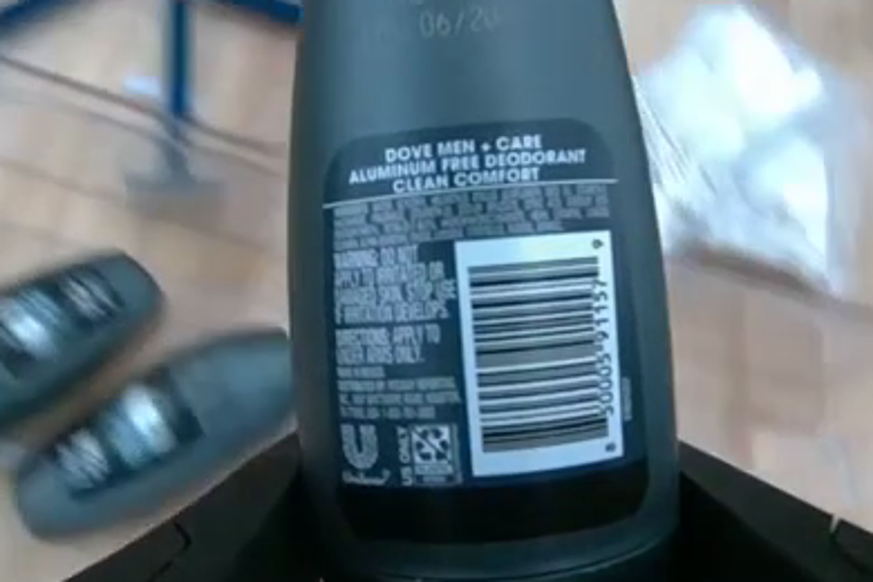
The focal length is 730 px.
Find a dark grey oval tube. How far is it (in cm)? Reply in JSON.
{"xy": [484, 334], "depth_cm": 6.9}
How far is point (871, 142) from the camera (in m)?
0.461
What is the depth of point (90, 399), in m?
0.283
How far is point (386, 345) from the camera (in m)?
0.072
